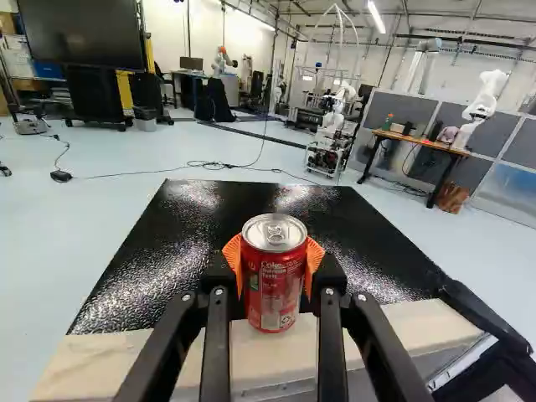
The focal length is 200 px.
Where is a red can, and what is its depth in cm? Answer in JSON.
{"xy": [274, 280], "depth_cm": 16.4}
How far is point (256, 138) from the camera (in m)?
4.266
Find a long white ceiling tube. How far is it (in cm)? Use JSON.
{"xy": [375, 17], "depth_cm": 535.1}
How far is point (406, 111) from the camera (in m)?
2.767
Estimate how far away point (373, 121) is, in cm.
304.2
